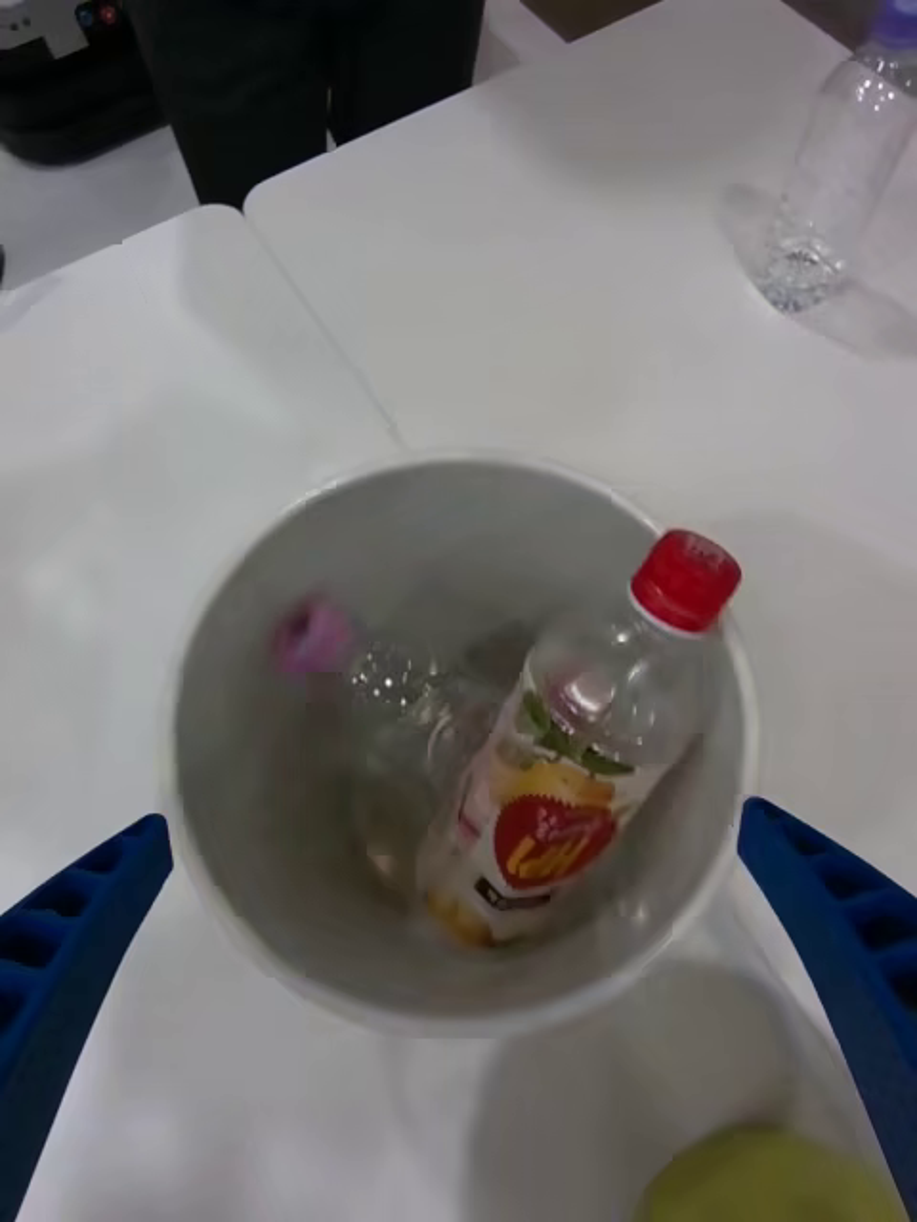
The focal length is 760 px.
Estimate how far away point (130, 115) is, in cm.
204.4
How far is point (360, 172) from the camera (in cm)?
70.7
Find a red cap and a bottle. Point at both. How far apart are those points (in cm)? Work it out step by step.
Red cap: at (679, 579), depth ≈ 24.7 cm
Bottle: at (583, 728), depth ≈ 27.3 cm
Difference across the image ≈ 5.9 cm
Depth difference = 27.3 - 24.7 = 2.6 cm
Distance = √(difference across the image² + depth difference²) = √(5.9² + 2.6²) = 6.4 cm
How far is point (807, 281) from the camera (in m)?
0.589
